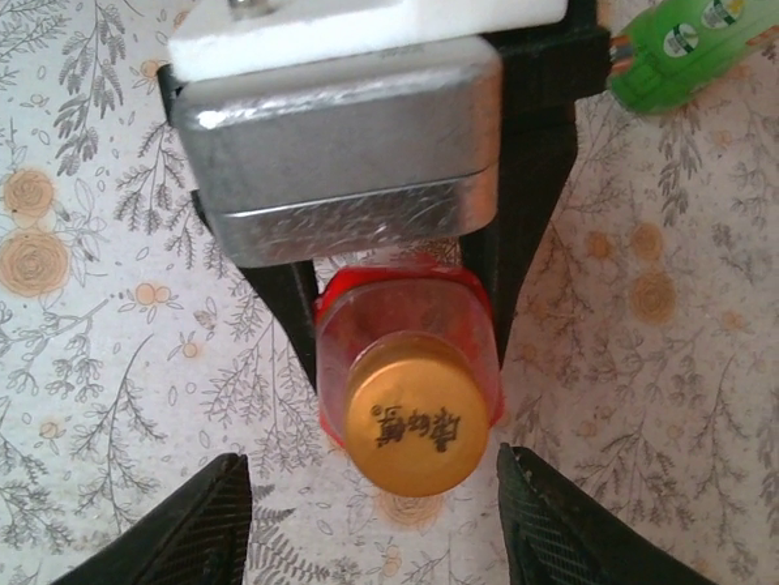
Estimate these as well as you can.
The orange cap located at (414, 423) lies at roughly 9.5cm from the camera.
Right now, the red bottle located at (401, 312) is 5.6cm from the gripper tips.
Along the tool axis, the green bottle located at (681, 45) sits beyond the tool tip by 27.2cm.
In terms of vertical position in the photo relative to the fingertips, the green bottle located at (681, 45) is further up.
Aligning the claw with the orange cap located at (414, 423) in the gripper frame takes 0.7cm right and 0.9cm up.
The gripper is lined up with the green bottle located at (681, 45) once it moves 19.0cm right and 7.4cm up.
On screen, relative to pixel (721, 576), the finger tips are higher.
